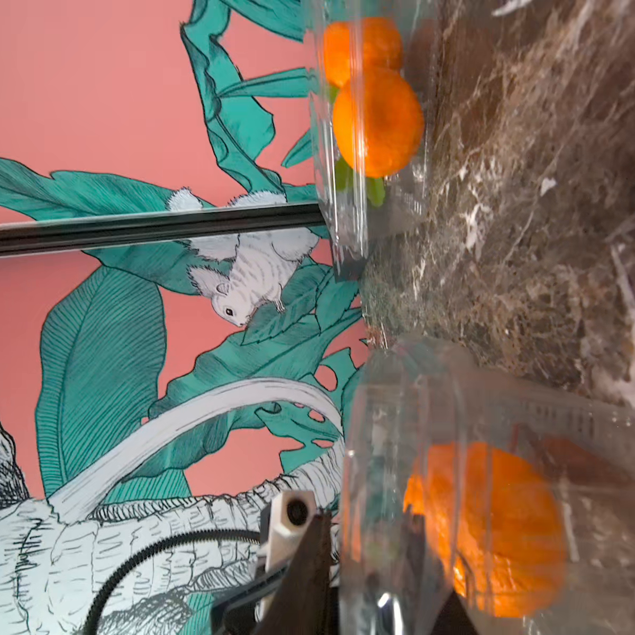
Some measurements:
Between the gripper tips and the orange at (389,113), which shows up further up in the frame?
the orange at (389,113)

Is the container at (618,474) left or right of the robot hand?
right

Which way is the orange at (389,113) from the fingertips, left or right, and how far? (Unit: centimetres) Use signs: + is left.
-1.6

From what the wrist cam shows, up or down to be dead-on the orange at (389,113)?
up

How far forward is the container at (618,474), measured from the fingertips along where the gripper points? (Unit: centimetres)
3.0

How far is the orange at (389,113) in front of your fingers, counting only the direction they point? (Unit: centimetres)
19.9

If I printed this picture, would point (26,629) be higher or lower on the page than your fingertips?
lower

